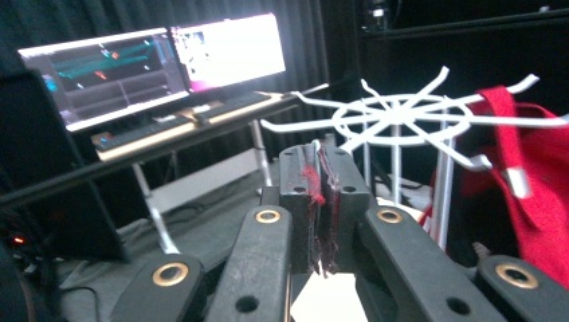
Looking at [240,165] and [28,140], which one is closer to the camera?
[28,140]

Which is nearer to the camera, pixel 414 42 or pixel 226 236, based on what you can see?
pixel 414 42

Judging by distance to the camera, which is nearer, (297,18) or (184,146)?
(184,146)

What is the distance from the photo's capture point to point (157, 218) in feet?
5.34

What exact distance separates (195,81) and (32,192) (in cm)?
96.7

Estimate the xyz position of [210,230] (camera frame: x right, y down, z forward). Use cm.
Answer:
(-48.2, 44.3, 188.1)

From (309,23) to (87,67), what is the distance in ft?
5.34

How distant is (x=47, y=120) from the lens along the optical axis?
123.4 cm

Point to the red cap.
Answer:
(536, 181)

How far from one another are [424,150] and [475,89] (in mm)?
430

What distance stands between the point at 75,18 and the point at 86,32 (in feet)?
0.27

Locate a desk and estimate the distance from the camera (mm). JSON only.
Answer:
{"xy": [214, 124], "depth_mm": 1160}

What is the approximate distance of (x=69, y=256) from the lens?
1689mm

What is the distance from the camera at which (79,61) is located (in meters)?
1.27

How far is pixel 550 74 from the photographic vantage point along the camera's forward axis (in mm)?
1029

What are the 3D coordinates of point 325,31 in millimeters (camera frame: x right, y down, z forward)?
(205, -654, 1462)

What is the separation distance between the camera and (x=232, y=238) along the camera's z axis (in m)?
1.76

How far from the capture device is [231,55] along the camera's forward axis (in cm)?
167.1

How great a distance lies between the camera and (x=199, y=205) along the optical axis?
7.139 ft
